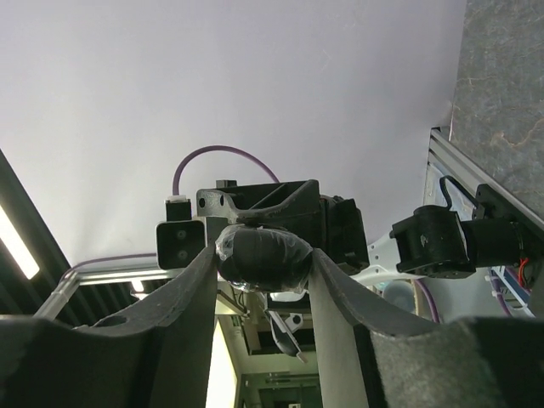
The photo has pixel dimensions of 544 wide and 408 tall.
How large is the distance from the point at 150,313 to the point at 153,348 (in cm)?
1.5

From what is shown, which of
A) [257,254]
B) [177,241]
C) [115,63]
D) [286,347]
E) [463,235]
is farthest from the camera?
[286,347]

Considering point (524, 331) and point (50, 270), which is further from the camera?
point (50, 270)

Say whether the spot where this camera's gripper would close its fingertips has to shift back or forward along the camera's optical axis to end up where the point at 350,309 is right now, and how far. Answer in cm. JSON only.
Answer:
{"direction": "back", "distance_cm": 6.8}

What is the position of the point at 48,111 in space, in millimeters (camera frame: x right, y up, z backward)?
(-460, 192, -680)

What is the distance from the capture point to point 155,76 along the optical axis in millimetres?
639

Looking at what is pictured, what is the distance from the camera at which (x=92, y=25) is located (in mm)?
596

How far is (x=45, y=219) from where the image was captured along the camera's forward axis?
32.39 inches

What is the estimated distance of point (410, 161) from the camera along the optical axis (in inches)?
28.06

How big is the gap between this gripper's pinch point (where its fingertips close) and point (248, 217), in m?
0.03

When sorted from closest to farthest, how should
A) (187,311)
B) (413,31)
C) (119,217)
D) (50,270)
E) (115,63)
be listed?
1. (187,311)
2. (413,31)
3. (115,63)
4. (119,217)
5. (50,270)

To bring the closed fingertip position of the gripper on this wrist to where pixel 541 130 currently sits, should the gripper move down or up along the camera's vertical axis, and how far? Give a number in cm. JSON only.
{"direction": "up", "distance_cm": 10.4}

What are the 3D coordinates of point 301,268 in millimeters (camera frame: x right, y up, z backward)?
(13, -27, -139)

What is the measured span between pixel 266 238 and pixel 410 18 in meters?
0.61

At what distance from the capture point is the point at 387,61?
61.2cm

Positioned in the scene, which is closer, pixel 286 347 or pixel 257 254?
pixel 257 254

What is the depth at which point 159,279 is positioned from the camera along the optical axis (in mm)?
881

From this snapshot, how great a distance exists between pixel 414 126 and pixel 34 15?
0.74 m

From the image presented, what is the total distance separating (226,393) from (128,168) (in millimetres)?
4353

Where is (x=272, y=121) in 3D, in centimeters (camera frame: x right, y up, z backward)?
(0.4, 16.9, -67.9)

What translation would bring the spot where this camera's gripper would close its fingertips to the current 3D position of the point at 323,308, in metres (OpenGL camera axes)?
(0.020, -0.015, 0.033)

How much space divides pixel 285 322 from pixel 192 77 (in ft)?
1.85

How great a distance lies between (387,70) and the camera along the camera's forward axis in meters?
0.62

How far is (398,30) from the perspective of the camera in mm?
585

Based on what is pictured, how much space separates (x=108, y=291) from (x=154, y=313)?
3159 mm

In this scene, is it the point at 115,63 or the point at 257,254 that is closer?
the point at 257,254

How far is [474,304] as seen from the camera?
562mm
